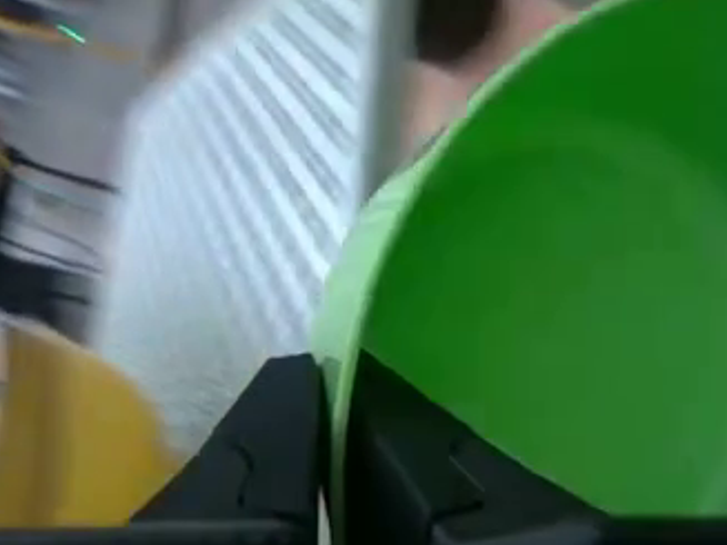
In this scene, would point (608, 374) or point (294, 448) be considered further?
point (608, 374)

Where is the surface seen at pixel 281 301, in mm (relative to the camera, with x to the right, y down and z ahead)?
(-23, 8, 191)

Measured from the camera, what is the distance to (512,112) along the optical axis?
0.125 meters

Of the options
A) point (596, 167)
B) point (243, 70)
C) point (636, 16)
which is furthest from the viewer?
point (243, 70)

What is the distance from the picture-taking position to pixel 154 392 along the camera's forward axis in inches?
9.63

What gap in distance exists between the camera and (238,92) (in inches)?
9.95

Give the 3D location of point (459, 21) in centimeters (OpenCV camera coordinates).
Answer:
(7.3, -19.8, 57.7)

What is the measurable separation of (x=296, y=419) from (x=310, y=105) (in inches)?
5.66

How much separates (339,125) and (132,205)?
172mm

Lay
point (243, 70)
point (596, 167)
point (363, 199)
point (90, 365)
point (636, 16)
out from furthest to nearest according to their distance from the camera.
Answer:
point (243, 70) → point (90, 365) → point (363, 199) → point (596, 167) → point (636, 16)

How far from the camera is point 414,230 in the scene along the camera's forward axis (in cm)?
12.9

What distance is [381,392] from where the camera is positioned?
8.7 cm

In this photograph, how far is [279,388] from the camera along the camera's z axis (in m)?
0.088

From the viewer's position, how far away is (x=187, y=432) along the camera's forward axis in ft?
0.702

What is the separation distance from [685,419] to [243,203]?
0.136m

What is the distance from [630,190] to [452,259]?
0.034 m

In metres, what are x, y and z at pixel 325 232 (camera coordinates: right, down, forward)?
(-0.010, -0.010, 0.182)

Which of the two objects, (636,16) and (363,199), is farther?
(363,199)

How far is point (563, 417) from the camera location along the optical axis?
0.145 meters

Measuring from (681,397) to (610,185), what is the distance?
4.3cm

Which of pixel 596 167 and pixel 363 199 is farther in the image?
pixel 363 199

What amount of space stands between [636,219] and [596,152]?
0.049 feet

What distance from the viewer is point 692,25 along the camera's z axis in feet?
0.364
